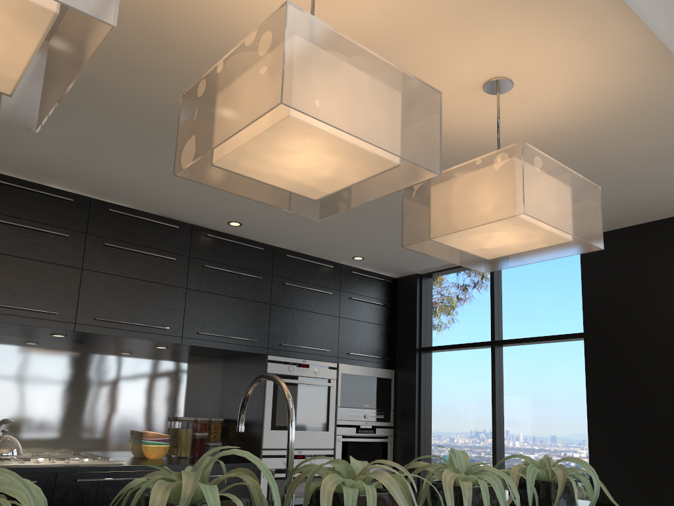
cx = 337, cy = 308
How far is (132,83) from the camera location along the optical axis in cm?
247

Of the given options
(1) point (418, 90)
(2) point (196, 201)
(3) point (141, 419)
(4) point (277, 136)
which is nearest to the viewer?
(4) point (277, 136)

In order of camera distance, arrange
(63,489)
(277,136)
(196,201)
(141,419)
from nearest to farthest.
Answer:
(277,136), (63,489), (196,201), (141,419)

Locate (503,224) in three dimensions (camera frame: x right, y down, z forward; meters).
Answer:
(0.59, -0.30, 2.07)

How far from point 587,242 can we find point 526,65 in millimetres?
728

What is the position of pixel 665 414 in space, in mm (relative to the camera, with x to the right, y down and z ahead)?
(2034, 653, 3602)

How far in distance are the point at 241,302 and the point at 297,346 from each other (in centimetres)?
60

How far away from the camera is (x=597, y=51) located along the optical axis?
214cm

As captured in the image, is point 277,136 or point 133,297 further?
point 133,297

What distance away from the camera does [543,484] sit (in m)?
1.69

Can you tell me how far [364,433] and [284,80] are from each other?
4.11 metres

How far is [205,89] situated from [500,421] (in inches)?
147

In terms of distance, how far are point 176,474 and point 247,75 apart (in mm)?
945

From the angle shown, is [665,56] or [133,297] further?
[133,297]

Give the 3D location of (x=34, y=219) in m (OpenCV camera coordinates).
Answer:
(-1.84, -0.54, 3.54)

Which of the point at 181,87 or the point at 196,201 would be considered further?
the point at 196,201

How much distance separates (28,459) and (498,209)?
317cm

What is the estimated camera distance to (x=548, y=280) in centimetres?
446

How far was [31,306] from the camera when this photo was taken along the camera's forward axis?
3465 millimetres

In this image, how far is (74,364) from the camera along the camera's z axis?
4.24 meters

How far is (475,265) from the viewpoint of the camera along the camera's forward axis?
258 cm

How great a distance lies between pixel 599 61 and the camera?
7.22 ft

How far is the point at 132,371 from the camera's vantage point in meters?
4.51
